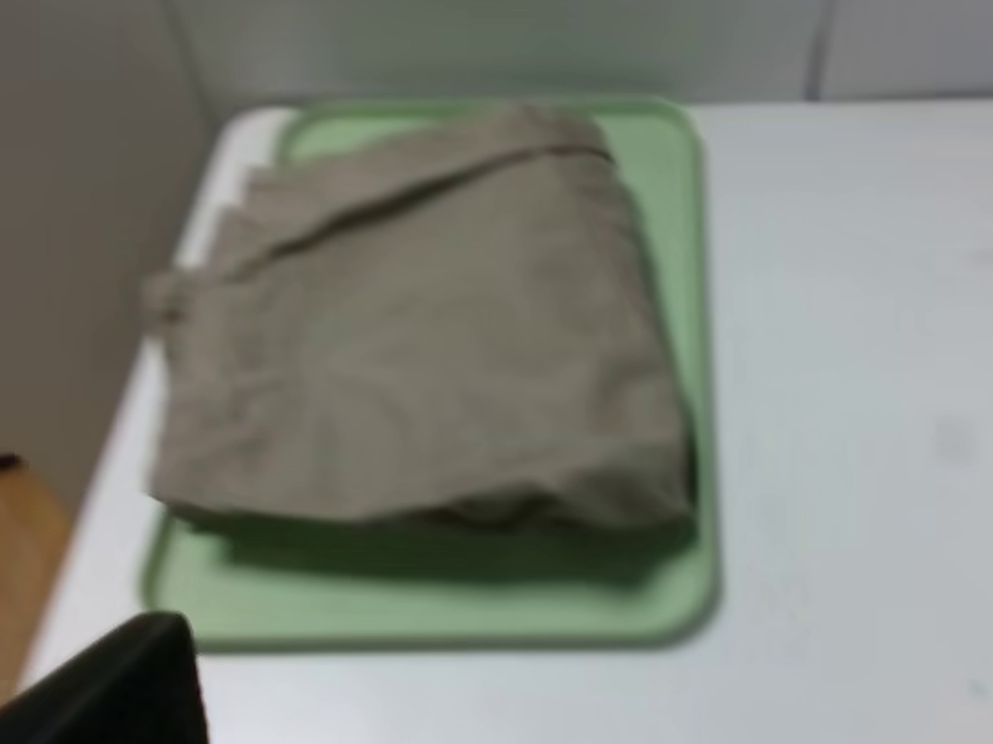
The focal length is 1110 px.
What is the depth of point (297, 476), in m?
0.499
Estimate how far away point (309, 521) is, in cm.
53.3
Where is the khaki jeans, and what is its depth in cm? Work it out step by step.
Pixel: (412, 329)
Endpoints: (152, 331), (658, 312)
Size in pixels = √((658 − 152)² + (331 − 312)²) = 506 px
Actual size ≈ 25.8 cm
Depth = focal length × actual size / size in pixels = 1110 × 25.8 / 506 = 56.6 cm
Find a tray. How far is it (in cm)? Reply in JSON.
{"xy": [677, 595], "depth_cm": 50.2}
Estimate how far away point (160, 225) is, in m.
0.880
